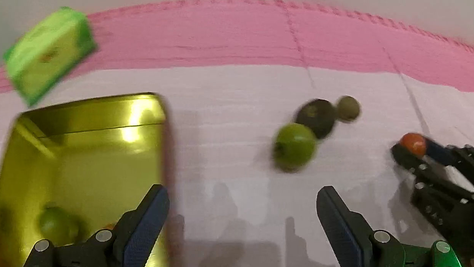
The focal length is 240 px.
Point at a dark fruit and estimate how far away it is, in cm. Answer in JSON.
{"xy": [317, 114], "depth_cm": 20.1}
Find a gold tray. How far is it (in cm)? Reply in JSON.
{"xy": [91, 158], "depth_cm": 19.0}
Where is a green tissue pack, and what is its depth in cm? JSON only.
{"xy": [61, 40], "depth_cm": 21.9}
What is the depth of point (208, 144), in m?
0.21
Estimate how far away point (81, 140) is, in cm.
19.9
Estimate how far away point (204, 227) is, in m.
0.17
